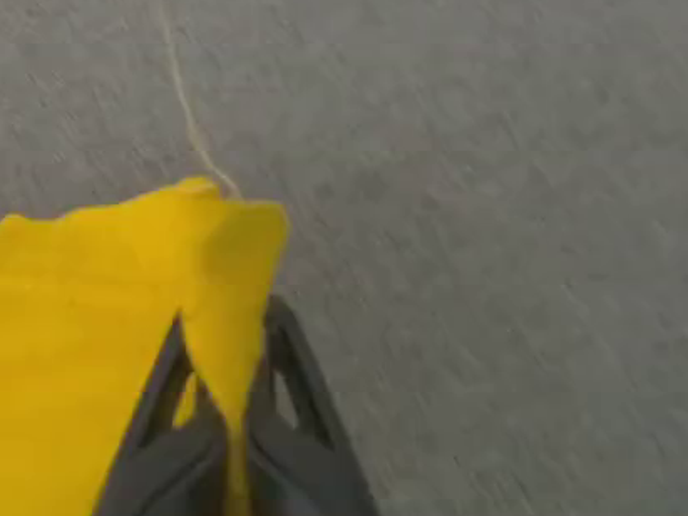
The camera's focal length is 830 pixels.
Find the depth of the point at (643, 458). 17.7 centimeters.
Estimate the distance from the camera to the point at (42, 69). 20.3 centimeters.
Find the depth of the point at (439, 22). 21.4 centimeters.
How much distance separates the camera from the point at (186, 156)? 19.4 centimeters.
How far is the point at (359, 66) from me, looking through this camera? 20.7 centimeters.
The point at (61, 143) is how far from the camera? 19.4 centimeters.
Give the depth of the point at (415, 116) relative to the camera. 20.2 centimeters.
